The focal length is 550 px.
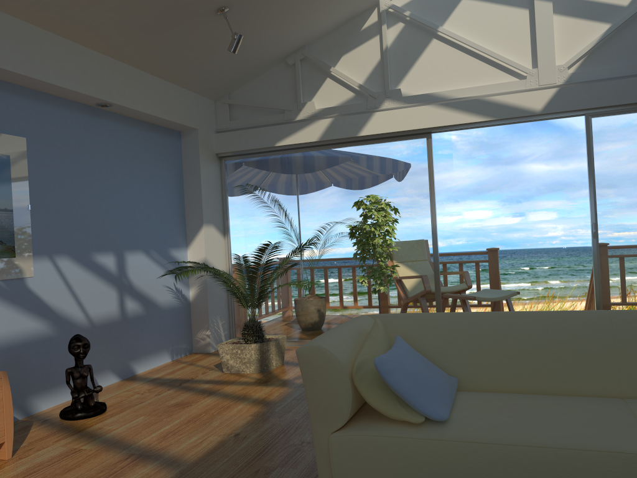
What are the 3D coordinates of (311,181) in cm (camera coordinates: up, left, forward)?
(57, 7, 548)

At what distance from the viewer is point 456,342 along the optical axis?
257 cm

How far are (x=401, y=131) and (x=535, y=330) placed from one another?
2.95 meters

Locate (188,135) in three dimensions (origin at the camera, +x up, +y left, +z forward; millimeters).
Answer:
(1024, 1289, 5456)

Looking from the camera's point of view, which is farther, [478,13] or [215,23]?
[478,13]

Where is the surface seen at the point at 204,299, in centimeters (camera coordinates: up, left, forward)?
(-60, 112, 543)

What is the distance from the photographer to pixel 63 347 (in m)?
3.94

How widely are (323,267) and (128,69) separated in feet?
8.18

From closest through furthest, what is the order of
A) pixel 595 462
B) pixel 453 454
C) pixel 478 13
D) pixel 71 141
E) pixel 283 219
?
1. pixel 595 462
2. pixel 453 454
3. pixel 71 141
4. pixel 478 13
5. pixel 283 219

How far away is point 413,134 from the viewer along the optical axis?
5.11 metres

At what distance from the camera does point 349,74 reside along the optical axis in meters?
5.30

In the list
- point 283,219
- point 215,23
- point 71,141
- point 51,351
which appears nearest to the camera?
point 51,351

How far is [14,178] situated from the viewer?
11.9ft

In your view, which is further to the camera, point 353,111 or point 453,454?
point 353,111

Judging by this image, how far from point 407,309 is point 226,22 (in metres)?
2.97

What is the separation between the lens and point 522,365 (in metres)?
2.44

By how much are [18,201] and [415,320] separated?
2.70 metres

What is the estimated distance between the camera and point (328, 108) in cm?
533

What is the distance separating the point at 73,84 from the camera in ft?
12.8

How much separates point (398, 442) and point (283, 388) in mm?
2067

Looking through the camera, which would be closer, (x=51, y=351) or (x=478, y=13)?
(x=51, y=351)

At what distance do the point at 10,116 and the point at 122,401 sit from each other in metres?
2.06

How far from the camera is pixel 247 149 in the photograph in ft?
18.3
